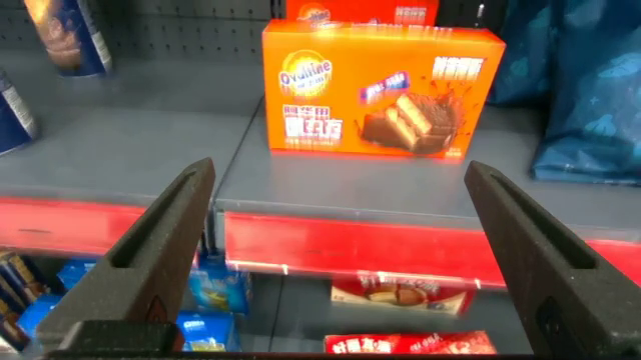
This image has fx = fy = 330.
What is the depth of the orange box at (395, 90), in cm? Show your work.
Actual span ≈ 18.2 cm
Edge pixels: (266, 83), (486, 95)
Span in pixels = sqrt((486 - 266)^2 + (95 - 83)^2) = 220 px
Distance = focal length * actual span / span in pixels = 330 * 18.2 / 220 = 27.3 cm
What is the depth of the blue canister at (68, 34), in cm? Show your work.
Actual span ≈ 5.9 cm
Edge pixels: (45, 46), (94, 23)
Span in pixels = sqrt((94 - 45)^2 + (46 - 23)^2) = 54 px
Distance = focal length * actual span / span in pixels = 330 * 5.9 / 54 = 36.1 cm
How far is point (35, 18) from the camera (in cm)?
34.6
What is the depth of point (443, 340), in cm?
49.1
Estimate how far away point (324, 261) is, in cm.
25.1
